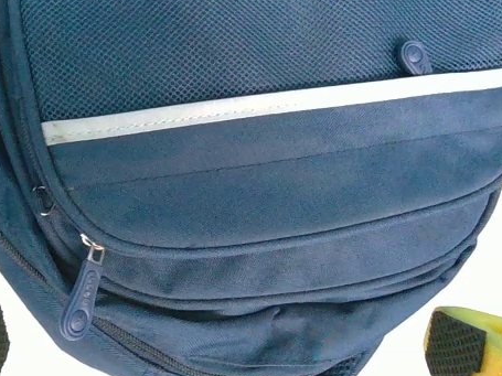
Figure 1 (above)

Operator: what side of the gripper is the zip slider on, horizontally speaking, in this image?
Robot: left
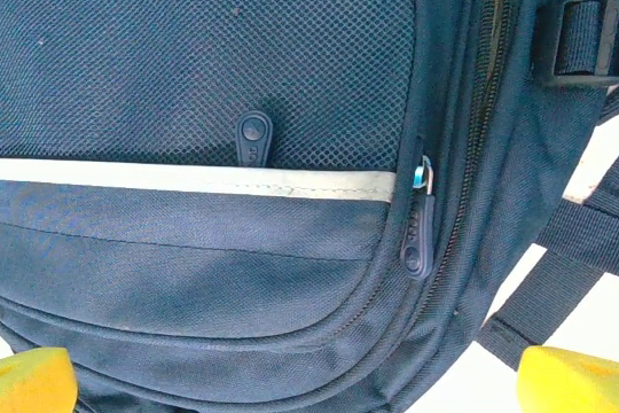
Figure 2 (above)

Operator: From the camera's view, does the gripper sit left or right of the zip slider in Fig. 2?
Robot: left
